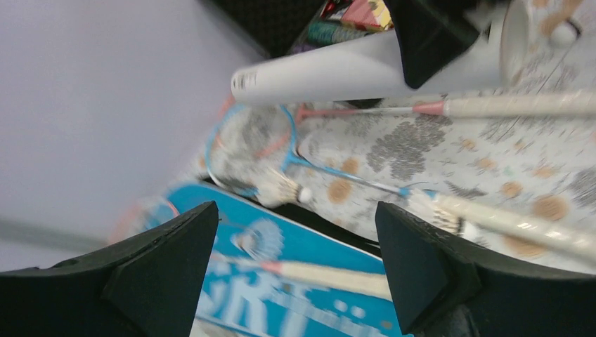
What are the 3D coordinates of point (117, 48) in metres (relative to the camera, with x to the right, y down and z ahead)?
(-0.326, -0.220, 0.533)

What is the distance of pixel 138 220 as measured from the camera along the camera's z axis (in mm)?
701

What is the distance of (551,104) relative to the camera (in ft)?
1.111

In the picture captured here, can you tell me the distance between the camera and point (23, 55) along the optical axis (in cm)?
47.0

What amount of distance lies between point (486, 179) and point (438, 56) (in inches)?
8.20

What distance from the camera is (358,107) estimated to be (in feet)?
1.646

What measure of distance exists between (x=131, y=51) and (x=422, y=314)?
631 millimetres

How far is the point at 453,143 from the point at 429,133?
3.7 cm

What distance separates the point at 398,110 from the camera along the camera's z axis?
18.09 inches

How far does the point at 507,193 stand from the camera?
1.140 ft

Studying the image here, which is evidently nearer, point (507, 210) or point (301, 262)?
point (507, 210)

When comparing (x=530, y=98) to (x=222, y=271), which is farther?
(x=222, y=271)

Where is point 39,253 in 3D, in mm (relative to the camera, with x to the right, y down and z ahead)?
(-518, 162, 594)

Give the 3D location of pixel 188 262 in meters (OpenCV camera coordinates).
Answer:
(-0.042, 0.034, 0.114)

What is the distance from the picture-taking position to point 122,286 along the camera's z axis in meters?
0.072

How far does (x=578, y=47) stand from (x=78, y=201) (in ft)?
2.904

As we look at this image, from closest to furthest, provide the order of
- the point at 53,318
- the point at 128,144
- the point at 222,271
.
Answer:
the point at 53,318, the point at 222,271, the point at 128,144

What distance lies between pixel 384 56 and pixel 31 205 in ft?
2.318

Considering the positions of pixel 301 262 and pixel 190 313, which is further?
pixel 301 262

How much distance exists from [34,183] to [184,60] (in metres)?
0.372

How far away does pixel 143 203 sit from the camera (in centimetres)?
71.4

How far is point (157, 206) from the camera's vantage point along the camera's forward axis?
67.6 cm

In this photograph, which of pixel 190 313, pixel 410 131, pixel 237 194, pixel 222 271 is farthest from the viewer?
pixel 237 194
